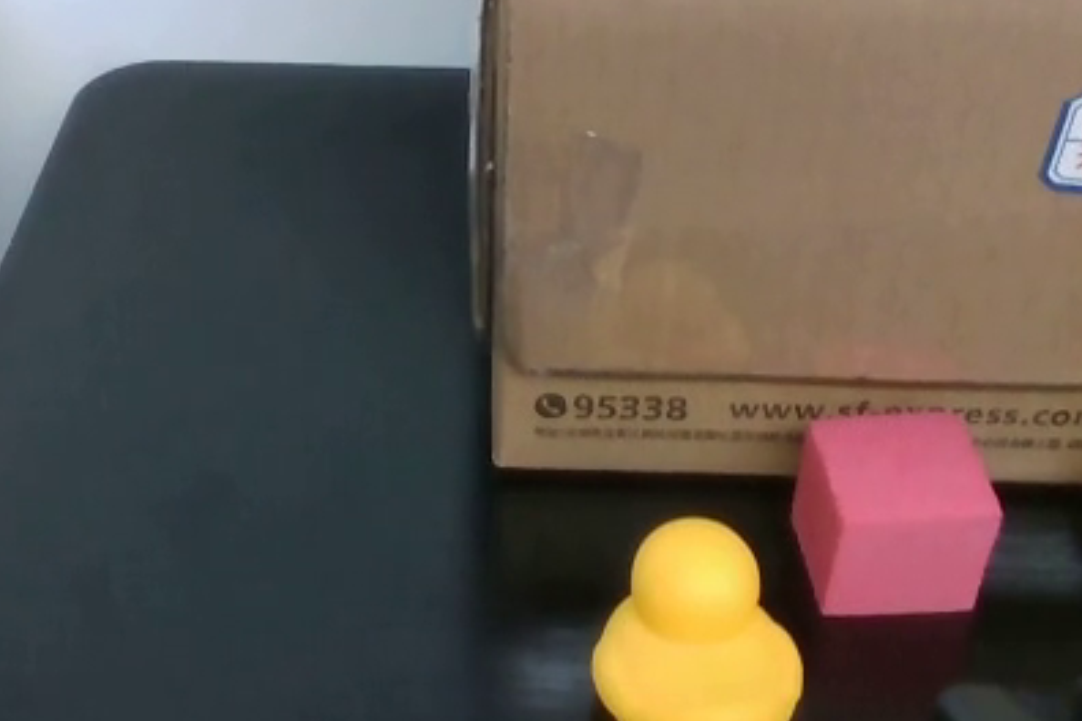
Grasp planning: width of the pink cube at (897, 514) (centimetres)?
5.0

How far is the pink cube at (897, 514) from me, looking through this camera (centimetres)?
38.8

